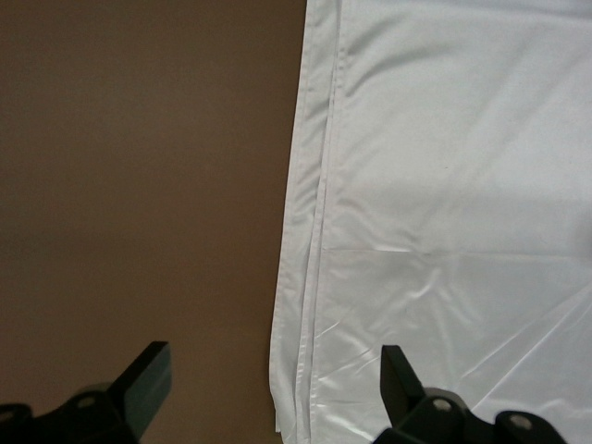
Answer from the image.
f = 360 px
(1) How far past the fingertips, in the pointing direction, is the wrinkly cloth at pixel [437, 240], in centimeters? Leave out the unit.
Solution: 34.5
(2) What's the left-right and up-down distance between where the gripper is pointing and the wrinkly cloth at pixel [437, 240], in centimeters?
Solution: right: 20.5 and up: 1.1
